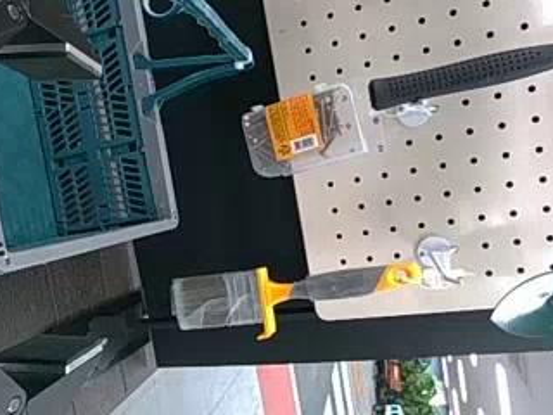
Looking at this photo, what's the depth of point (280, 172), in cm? 37.6
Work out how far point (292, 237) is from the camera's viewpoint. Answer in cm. 50.0
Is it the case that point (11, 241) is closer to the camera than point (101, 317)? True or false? True
